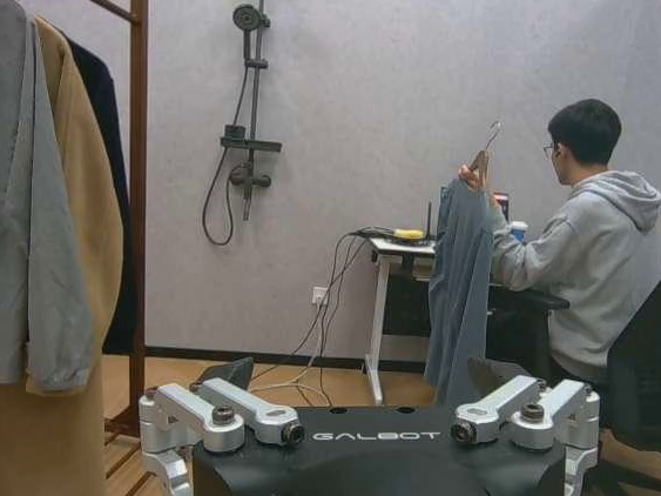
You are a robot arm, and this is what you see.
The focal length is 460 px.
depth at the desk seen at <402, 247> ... 189 centimetres
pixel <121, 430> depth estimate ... 160 centimetres
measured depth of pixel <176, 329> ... 237 centimetres
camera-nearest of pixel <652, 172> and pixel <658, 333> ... pixel <658, 333>
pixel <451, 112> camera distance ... 227 centimetres
